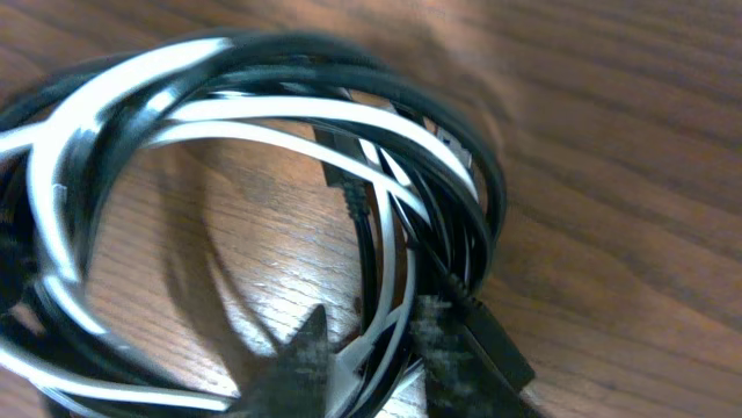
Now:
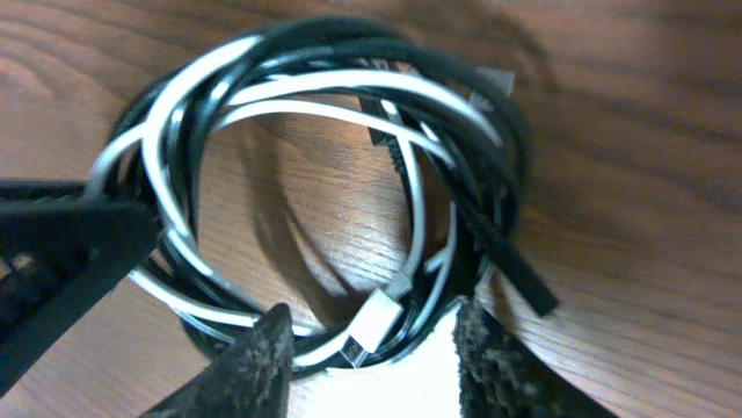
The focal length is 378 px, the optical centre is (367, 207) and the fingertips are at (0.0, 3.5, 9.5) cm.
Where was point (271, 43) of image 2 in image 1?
[243, 54]
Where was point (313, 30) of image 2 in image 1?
[296, 47]
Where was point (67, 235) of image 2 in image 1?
out of view
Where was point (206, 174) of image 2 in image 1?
[110, 201]
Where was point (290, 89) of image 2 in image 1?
[258, 113]
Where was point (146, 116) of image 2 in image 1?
[46, 116]
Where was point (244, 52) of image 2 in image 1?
[205, 58]
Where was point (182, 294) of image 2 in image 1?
[50, 364]
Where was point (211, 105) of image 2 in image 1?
[148, 116]
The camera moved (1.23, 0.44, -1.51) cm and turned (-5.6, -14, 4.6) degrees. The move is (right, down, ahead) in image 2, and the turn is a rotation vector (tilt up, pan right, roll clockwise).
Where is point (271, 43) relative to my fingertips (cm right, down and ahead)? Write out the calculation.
Same point in image 1: (243, 54)
Lens distortion: small
Without the rotation = (243, 54) rotated by (5.6, 14, -4.6) degrees = (323, 25)
Disparity in x = 323 - 271 = 52 px
Pixels from centre = 323 - 367 = -44 px
Depth = (focal length * move right - pixels from centre * move ahead) / disparity = (378 * 1.23 - (-44) * (-1.51)) / 52 = (464.94 - 66.44) / 52 = 398.5 / 52 = 7.7 cm
Right of the camera = (x - centre x) * depth / focal length = (271 - 367) * 7.7 / 378 = -2.0 cm
Down from the camera = (y - centre y) * depth / focal length = (43 - 207) * 7.7 / 378 = -3.3 cm
Offset = (right, down, depth) - fingertips = (-2.0, -3.3, 7.7) - (0.0, 3.5, 9.5) = (-2.0, -6.8, -1.8) cm
If I closed now, would that point be between the fingertips? no
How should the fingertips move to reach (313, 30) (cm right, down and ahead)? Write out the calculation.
Same point in image 1: (296, 47)
Lens distortion: small
Without the rotation = (296, 47) rotated by (5.6, 14, -4.6) degrees = (374, 8)
Disparity in x = 374 - 313 = 61 px
Pixels from centre = 374 - 367 = 7 px
Depth = (focal length * move right - pixels from centre * move ahead) / disparity = (378 * 1.23 - 7 * (-1.51)) / 61 = (464.94 - (-10.57)) / 61 = 475.51 / 61 = 7.8 cm
Right of the camera = (x - centre x) * depth / focal length = (313 - 367) * 7.8 / 378 = -1.1 cm
Down from the camera = (y - centre y) * depth / focal length = (30 - 207) * 7.8 / 378 = -3.7 cm
Offset = (right, down, depth) - fingertips = (-1.1, -3.7, 7.8) - (0.0, 3.5, 9.5) = (-1.1, -7.2, -1.7) cm
If I closed now, would that point be between the fingertips? no
